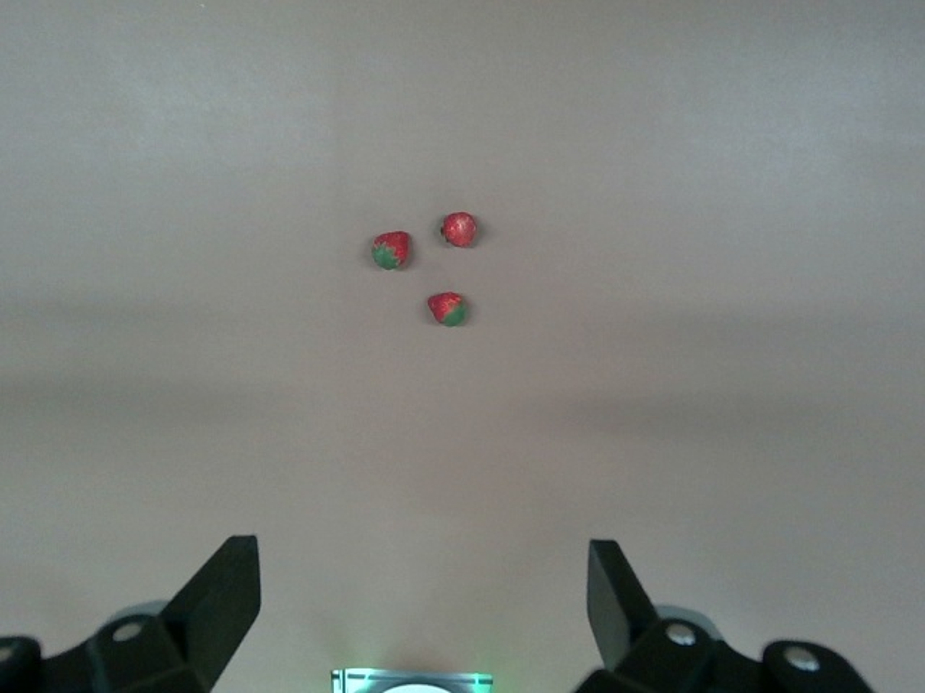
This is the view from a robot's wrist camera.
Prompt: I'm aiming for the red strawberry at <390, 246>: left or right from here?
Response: Left

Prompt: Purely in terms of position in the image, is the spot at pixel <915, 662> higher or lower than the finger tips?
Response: Lower

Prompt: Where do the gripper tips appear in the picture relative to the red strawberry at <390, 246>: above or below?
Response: Below

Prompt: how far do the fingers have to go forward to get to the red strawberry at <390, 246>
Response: 353 millimeters

